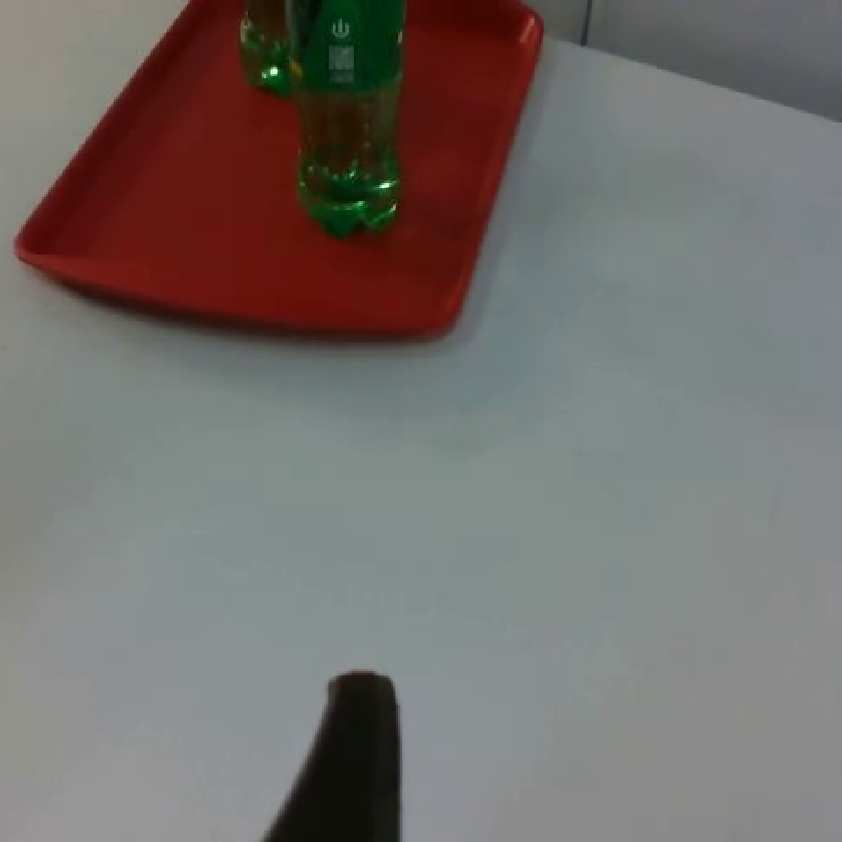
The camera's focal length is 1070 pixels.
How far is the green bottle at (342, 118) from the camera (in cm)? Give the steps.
True span ≈ 5.2 cm
Opposite edges: (302, 118), (397, 118)
Span in pixels = 397 - 302 = 95 px
Distance from the camera = focal length × true span / span in pixels = 1070 × 5.2 / 95 = 58.6 cm
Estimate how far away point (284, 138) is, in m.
0.700
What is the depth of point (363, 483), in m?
0.502
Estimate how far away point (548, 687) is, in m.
0.427
